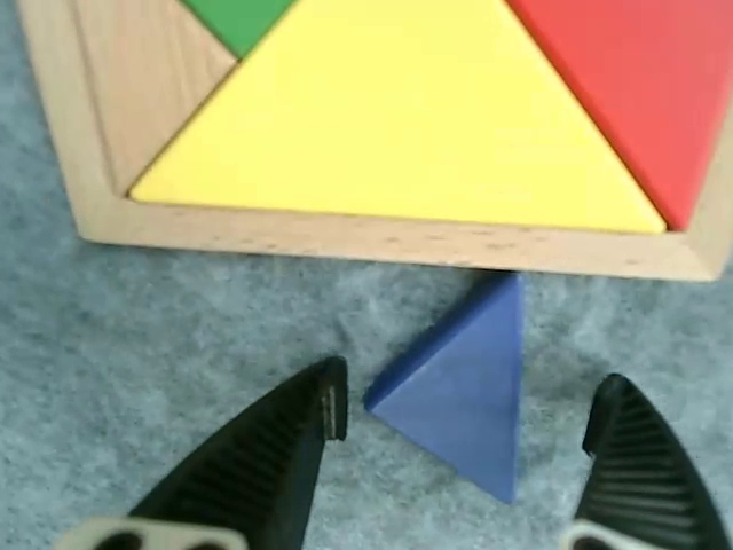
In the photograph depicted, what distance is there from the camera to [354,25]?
7.8cm

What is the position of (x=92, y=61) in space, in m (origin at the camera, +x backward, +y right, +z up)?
(-0.084, -0.047, 0.035)

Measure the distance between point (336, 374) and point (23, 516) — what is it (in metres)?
0.12

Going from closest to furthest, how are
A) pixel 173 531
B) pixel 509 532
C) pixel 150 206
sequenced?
1. pixel 173 531
2. pixel 150 206
3. pixel 509 532

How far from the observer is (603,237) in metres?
0.09

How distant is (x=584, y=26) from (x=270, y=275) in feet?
0.24

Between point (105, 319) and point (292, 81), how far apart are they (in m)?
0.07

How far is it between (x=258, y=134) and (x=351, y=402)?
0.221 feet

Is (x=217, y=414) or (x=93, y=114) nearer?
(x=93, y=114)

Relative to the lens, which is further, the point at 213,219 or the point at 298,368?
the point at 298,368

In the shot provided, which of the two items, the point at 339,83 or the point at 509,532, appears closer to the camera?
the point at 339,83

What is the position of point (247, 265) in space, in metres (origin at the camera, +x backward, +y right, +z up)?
(-0.108, -0.028, 0.002)

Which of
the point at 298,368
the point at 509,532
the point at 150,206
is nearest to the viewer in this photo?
the point at 150,206

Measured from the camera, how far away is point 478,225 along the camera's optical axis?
0.303ft

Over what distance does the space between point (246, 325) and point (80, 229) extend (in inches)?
1.48

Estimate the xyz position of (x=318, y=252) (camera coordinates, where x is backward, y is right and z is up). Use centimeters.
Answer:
(-9.7, -1.2, 0.4)

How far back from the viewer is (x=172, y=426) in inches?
5.23

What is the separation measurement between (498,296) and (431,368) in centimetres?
2.2

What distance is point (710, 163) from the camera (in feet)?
0.28

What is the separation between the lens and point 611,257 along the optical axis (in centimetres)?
9.4

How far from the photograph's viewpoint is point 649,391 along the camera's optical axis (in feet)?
0.38

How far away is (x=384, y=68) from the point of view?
3.16 inches

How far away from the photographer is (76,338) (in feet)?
0.39
